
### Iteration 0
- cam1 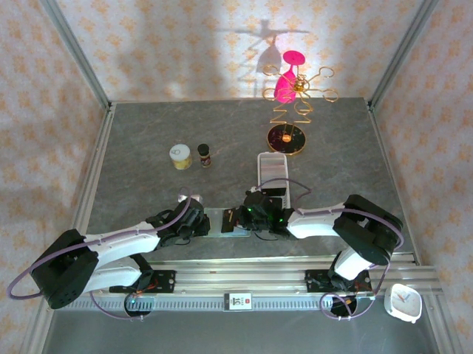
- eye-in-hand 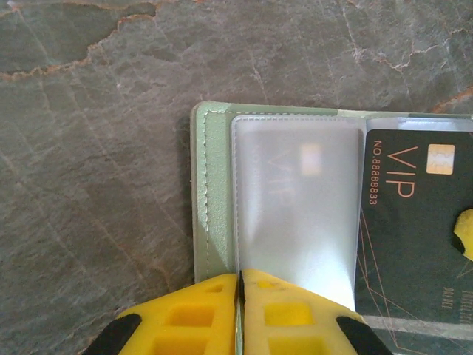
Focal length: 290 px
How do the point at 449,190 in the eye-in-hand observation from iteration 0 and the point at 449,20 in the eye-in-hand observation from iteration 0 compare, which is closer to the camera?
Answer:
The point at 449,190 in the eye-in-hand observation from iteration 0

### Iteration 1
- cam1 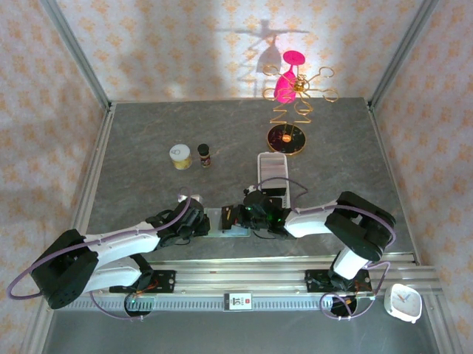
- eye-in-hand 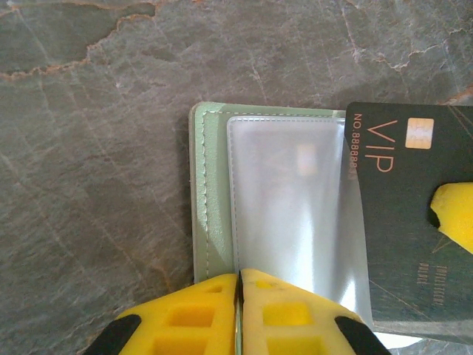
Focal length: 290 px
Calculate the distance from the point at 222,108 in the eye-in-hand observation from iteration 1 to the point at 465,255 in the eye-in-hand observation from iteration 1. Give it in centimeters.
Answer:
9.9 cm
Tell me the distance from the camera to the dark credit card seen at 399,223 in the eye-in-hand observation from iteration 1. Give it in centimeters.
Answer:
10.7 cm

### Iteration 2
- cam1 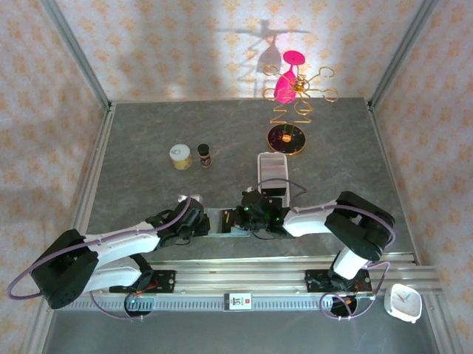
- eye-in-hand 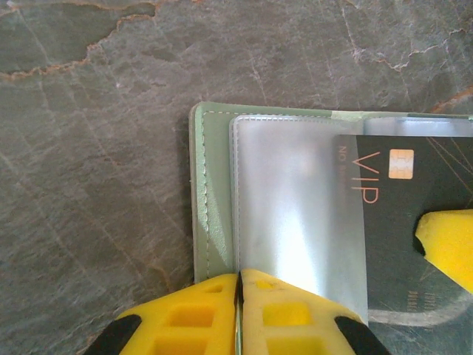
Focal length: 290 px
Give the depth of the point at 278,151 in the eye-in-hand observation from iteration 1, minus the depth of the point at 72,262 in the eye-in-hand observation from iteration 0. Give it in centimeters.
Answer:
2.0 cm
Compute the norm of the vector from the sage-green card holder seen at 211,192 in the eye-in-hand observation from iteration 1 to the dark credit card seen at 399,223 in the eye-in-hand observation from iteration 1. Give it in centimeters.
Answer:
7.1 cm
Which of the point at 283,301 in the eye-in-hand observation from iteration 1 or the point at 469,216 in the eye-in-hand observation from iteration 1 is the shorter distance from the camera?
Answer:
The point at 283,301 in the eye-in-hand observation from iteration 1
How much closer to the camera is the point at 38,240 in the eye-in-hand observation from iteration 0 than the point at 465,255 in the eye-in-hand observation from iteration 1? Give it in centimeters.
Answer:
2.4 cm
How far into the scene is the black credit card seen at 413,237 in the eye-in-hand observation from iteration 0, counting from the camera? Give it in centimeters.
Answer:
10.5 cm
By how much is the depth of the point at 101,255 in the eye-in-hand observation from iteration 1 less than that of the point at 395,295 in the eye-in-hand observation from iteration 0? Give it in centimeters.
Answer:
2.3 cm
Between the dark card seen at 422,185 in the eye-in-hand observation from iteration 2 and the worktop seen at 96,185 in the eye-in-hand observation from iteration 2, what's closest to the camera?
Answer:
The worktop
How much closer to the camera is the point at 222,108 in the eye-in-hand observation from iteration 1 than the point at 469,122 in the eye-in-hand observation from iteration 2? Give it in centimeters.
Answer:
3.6 cm
